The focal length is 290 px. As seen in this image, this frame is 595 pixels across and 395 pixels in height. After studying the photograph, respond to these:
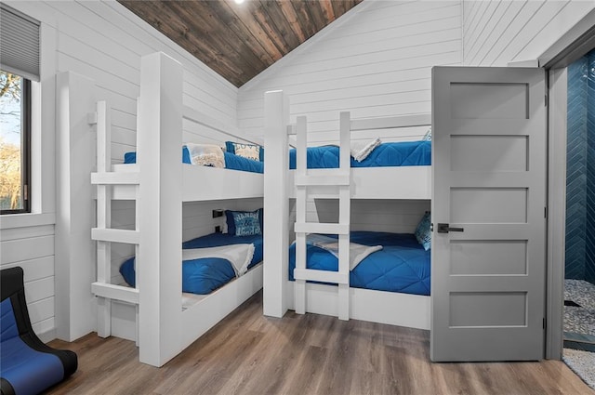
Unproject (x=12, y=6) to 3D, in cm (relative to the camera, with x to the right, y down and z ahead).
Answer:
(-171, -115, 176)

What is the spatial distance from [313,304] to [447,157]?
1520mm

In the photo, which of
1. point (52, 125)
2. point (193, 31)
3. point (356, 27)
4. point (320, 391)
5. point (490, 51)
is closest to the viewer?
point (320, 391)

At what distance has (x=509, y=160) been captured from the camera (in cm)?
177

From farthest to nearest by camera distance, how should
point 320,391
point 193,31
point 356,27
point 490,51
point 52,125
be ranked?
point 356,27 > point 193,31 > point 490,51 > point 52,125 > point 320,391

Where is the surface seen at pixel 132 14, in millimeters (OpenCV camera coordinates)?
(-1470, -1632, 2600)

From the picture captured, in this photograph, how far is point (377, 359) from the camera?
1.78 meters

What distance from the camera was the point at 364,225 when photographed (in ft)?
12.0

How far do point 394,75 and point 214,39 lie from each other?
6.94ft

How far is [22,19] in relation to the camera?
1829 mm

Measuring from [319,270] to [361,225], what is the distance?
4.87ft

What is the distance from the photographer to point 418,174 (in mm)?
2113

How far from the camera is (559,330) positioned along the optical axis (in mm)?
1764

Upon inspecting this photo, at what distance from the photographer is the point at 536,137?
174cm

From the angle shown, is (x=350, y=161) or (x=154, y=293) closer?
(x=154, y=293)

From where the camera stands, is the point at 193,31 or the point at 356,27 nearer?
the point at 193,31

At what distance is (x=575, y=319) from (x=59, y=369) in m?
3.55

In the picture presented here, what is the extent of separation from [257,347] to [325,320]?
2.07ft

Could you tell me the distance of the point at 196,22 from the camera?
291cm

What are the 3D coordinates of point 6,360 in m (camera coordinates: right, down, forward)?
(-1.44, 0.81, 1.45)

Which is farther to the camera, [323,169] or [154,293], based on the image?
[323,169]

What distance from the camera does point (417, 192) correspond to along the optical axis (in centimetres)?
212

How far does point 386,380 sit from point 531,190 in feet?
4.58
